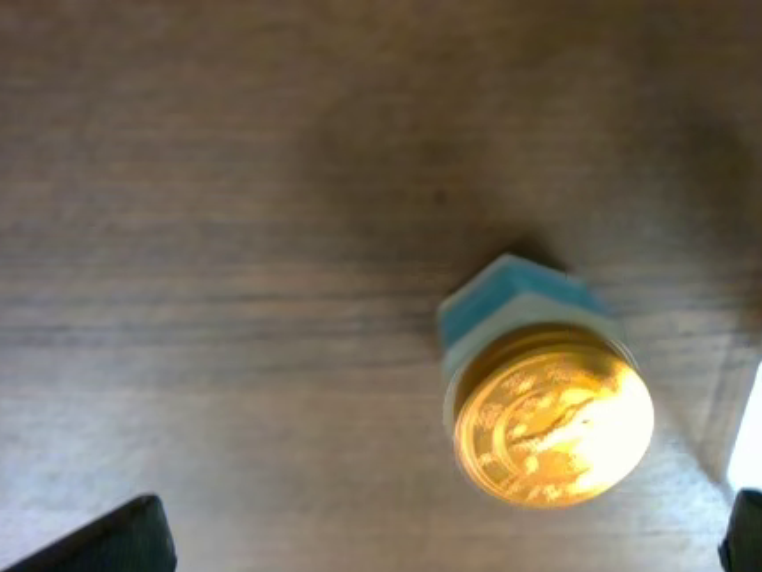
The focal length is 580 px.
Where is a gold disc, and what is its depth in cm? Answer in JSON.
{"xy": [555, 404], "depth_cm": 11.0}
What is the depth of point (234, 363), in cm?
16.0
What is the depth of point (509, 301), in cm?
12.4
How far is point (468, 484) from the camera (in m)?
0.18
